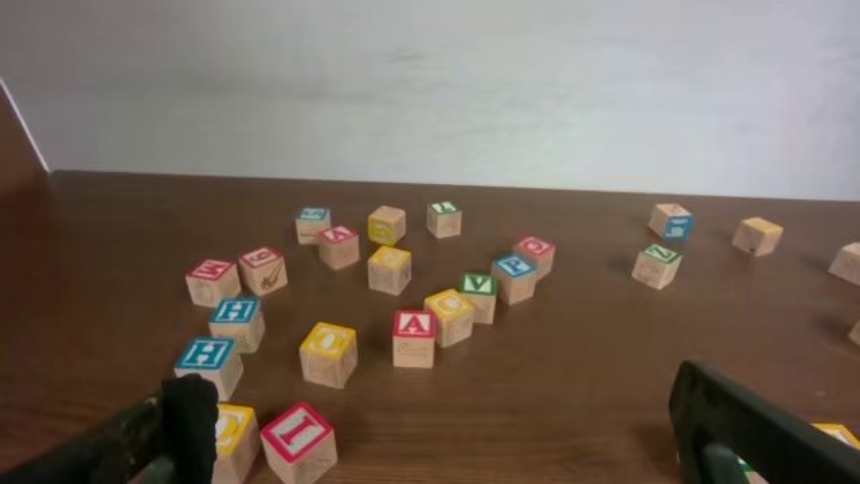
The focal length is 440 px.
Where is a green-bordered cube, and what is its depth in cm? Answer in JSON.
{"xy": [444, 213], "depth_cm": 48.1}
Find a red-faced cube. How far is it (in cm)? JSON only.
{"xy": [413, 321], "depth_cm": 32.5}
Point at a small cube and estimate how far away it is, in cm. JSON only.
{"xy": [210, 358], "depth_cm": 28.4}
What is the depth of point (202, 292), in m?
0.37
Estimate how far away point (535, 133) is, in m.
0.59
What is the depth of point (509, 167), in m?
0.61
